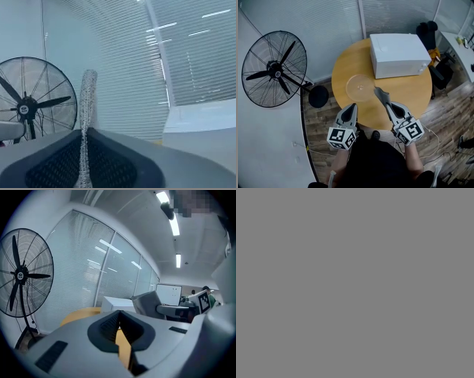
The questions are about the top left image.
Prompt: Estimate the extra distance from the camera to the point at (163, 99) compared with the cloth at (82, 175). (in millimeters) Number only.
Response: 881

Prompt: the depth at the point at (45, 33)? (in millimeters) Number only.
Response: 1203

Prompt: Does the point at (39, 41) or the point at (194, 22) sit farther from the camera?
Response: point at (39, 41)

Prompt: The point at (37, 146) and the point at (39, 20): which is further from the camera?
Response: point at (39, 20)

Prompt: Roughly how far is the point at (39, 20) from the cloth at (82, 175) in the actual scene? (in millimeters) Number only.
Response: 1614

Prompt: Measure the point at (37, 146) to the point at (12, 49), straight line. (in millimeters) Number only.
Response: 1491

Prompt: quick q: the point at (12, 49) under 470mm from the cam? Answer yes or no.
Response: no

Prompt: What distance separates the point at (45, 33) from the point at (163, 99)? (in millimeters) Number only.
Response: 1300

